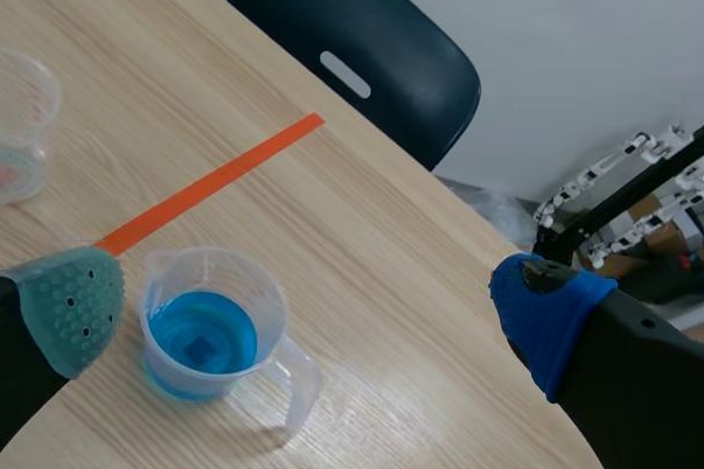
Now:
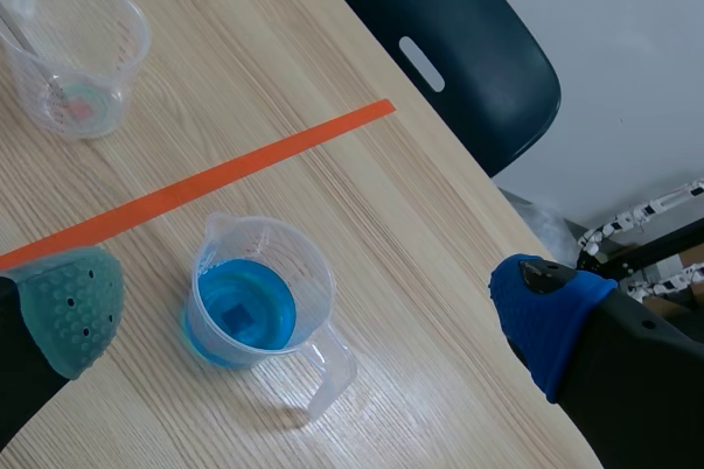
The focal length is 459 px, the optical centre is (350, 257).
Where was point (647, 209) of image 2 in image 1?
[589, 174]
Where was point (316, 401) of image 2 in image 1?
[292, 416]
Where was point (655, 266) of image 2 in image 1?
[608, 226]
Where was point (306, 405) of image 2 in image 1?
[283, 422]
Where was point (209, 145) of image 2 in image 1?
[143, 187]
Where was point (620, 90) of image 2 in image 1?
[540, 68]
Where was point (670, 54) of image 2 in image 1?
[577, 27]
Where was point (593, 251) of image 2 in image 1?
[549, 223]
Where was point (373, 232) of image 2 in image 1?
[322, 243]
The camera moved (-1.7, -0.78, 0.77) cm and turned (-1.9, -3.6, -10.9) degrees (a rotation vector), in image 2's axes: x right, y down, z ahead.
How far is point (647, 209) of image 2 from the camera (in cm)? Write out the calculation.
In image 1: (589, 174)
Lens distortion: small
With the camera's turn undone = (589, 174) rotated by (1.9, 3.6, 10.9) degrees = (642, 207)
Disparity in x = 642 - 647 = -5 px, too small to triangulate
Depth by eye ~ 160.5 cm
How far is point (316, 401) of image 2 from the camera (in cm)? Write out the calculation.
In image 1: (292, 416)
Lens distortion: small
With the camera's turn undone = (292, 416) rotated by (1.9, 3.6, 10.9) degrees = (294, 387)
Disparity in x = 294 - 316 = -22 px
Pixels from centre = 294 - 350 = -56 px
Depth = (focal length * move right - pixels from centre * move ahead) / disparity = (459 * (-1.7) - (-56) * 0.77) / (-22) = (-780.3 - (-43.12)) / (-22) = -737.18 / (-22) = 33.5 cm
